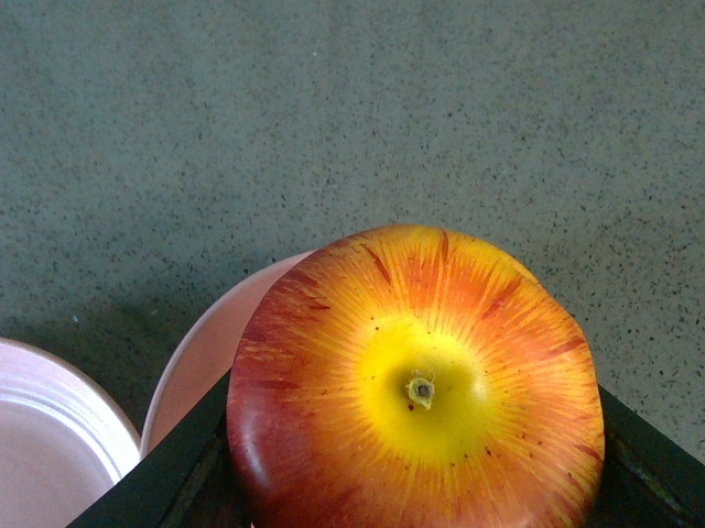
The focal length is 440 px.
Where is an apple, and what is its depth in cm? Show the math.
Location: (414, 384)
Endpoints: (231, 377), (595, 375)
Size in pixels = √((595 − 231)² + (377 − 375)²) = 364 px
Physical size ≈ 6.0 cm
Distance = focal length × physical size ÷ size in pixels = 440 × 6.0 ÷ 364 = 7.3 cm
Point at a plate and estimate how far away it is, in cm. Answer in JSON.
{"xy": [69, 442], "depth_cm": 17.1}
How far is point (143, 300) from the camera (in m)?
0.21
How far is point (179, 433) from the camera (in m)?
0.07
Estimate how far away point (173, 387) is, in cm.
14.0
